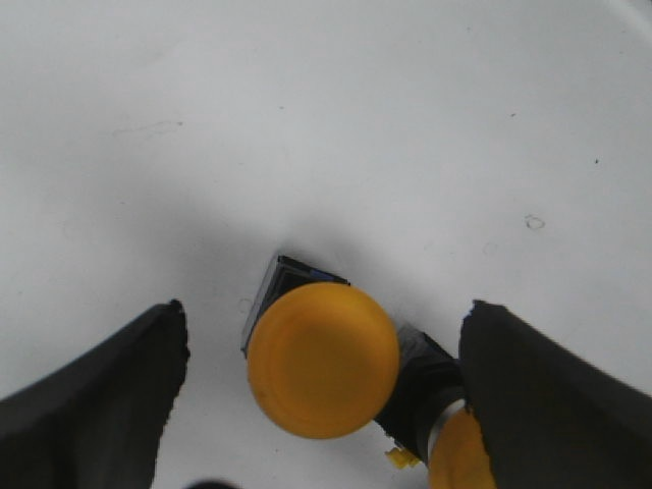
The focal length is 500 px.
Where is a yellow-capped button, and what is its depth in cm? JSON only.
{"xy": [322, 359], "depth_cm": 12.4}
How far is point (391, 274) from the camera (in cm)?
20.6
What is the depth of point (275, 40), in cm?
19.7
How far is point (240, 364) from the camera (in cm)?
19.5
